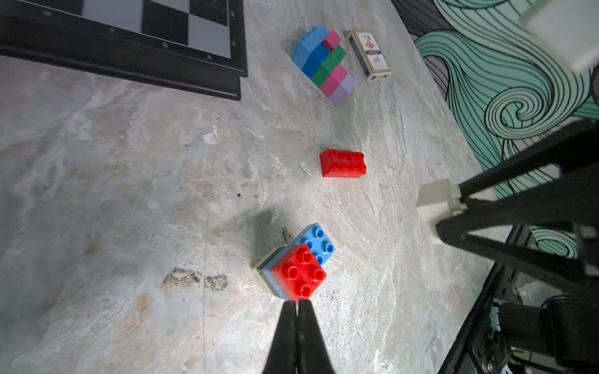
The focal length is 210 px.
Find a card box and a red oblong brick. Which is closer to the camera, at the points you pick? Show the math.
Card box: at (370, 54), depth ≈ 39.2 cm
Red oblong brick: at (344, 163), depth ≈ 28.4 cm
Compare the depths: 28.4 < 39.2
Closer to the camera: red oblong brick
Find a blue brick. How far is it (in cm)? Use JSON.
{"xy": [319, 241], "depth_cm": 20.0}
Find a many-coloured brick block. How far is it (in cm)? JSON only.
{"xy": [324, 64], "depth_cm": 31.0}
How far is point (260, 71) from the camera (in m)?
0.294
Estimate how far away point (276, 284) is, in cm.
18.2
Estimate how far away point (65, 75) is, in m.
0.195
